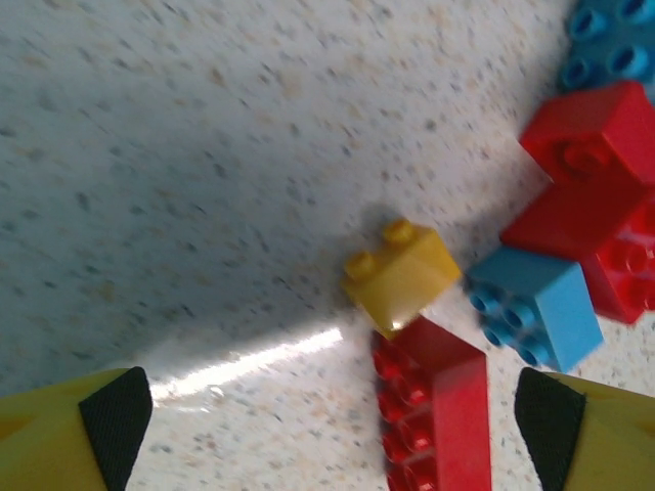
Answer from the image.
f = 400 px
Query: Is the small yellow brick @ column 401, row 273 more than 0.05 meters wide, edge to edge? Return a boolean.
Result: False
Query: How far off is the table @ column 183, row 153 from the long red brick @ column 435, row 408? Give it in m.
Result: About 0.098 meters.
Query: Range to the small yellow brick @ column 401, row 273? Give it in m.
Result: The small yellow brick @ column 401, row 273 sits about 0.118 meters away.
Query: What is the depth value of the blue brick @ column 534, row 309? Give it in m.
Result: 0.118 meters from the camera.
